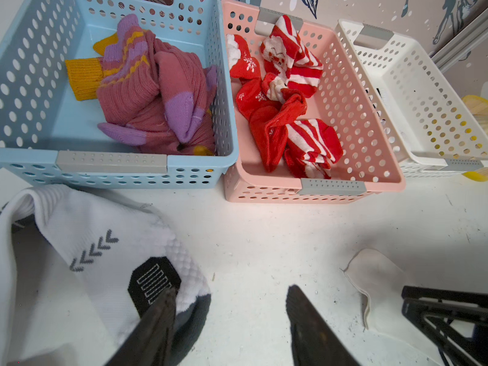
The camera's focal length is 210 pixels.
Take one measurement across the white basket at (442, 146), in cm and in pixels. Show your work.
Real size ~ 31.0 cm
Edges: (347, 20), (458, 173)
Size in pixels = sqrt((458 - 347)**2 + (173 - 20)**2) = 189 px
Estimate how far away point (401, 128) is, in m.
0.432
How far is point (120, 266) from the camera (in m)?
0.199
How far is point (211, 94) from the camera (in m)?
0.269
